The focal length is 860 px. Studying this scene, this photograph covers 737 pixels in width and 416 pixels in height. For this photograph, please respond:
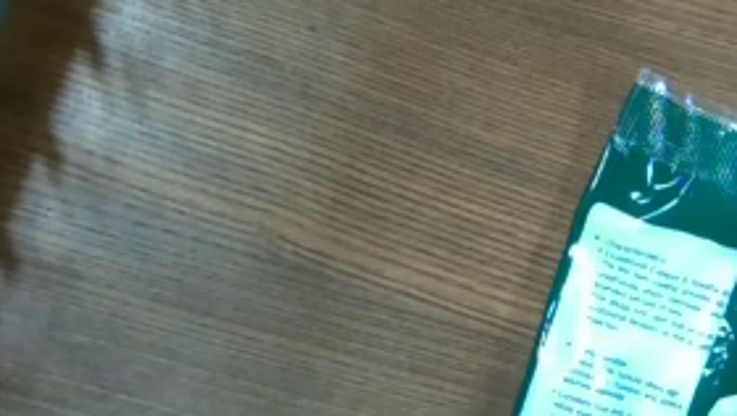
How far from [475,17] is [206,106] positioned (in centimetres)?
9.4

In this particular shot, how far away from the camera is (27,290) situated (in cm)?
29.3

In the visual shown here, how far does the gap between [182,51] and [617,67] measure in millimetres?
144

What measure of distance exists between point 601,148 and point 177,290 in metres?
0.147

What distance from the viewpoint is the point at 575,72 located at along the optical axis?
279 millimetres

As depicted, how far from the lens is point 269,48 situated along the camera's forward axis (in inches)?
11.31

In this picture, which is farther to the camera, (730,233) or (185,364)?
(185,364)

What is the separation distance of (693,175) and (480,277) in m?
0.077

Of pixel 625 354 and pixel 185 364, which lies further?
pixel 185 364

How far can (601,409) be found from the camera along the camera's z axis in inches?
10.33

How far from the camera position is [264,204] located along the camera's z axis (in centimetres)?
28.7

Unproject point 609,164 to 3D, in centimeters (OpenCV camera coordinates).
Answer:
(7.9, -1.4, 27.1)

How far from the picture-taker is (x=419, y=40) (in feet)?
0.929

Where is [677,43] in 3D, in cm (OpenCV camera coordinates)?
(10.4, -5.5, 27.6)

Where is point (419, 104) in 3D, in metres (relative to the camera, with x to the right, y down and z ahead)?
(0.018, -0.035, 0.283)

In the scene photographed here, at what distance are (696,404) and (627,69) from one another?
110 millimetres

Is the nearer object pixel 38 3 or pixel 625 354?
pixel 625 354

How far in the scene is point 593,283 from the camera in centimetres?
26.6

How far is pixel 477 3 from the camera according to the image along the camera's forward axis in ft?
0.924

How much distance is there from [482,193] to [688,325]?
78 mm

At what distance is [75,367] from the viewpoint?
29.1 centimetres
